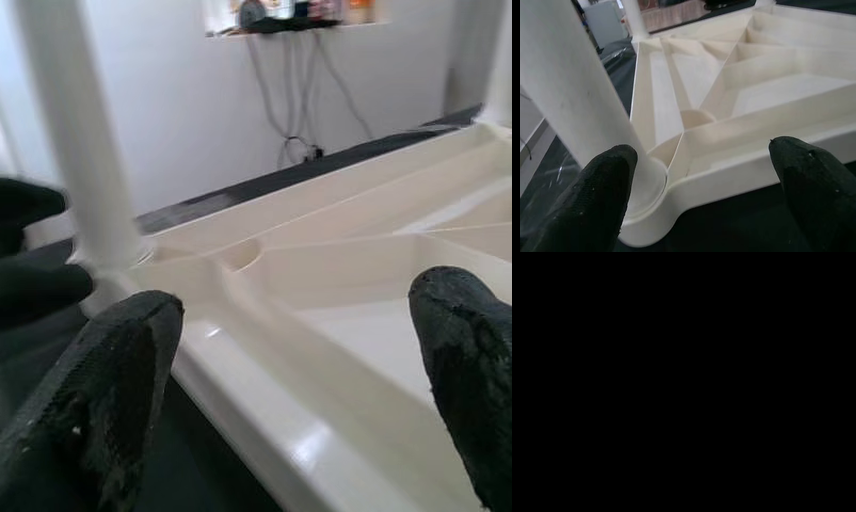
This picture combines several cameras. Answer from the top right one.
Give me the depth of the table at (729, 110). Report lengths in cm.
25.8 cm
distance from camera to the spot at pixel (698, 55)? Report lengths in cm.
39.5 cm
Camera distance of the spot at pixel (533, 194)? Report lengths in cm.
22.8 cm
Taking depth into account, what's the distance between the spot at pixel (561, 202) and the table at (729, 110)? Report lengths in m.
0.218 m
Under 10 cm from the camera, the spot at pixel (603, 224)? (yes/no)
Yes
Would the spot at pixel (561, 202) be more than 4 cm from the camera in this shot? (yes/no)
Yes
